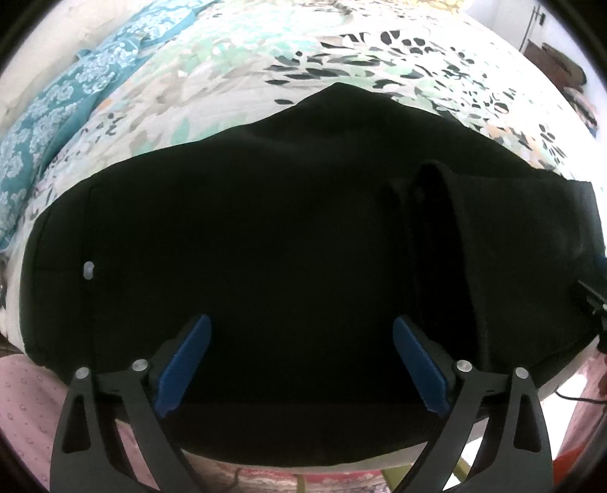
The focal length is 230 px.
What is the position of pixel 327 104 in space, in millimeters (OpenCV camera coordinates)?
(20, -105, 144)

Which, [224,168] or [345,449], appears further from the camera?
[224,168]

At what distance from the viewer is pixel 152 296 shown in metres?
0.11

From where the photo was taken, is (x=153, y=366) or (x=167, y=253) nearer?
(x=153, y=366)

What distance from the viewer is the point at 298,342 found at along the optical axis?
0.11 metres

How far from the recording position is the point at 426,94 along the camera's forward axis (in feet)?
0.68

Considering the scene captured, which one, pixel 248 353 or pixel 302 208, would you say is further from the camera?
pixel 302 208

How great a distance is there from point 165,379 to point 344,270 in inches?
3.70

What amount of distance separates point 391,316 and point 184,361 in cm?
9.8

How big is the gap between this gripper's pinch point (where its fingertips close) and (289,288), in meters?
0.02

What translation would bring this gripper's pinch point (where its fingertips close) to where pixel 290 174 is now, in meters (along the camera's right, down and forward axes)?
(-0.005, -0.079, 0.001)

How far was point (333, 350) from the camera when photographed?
0.10 meters

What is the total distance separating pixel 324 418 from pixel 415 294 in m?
0.08

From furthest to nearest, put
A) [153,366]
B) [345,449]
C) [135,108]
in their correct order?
[135,108]
[345,449]
[153,366]

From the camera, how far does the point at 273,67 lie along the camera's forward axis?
0.25 meters

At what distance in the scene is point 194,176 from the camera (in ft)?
0.42

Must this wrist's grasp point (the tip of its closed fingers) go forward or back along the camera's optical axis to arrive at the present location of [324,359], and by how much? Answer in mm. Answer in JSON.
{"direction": "back", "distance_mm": 27}

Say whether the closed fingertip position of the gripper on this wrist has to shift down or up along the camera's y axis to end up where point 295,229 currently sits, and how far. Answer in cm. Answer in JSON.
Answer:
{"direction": "up", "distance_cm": 4.6}

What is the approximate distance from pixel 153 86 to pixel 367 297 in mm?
447

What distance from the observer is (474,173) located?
0.14 metres

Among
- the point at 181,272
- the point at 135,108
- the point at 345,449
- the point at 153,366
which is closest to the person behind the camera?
the point at 153,366

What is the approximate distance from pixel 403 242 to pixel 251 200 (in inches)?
3.42

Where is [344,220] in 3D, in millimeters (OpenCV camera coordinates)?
(24, -17, 126)

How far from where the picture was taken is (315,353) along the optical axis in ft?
0.34

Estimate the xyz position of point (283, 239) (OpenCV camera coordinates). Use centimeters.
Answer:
(-0.9, -0.6, 12.4)

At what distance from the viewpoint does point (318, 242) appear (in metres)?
0.12

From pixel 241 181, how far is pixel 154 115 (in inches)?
9.25
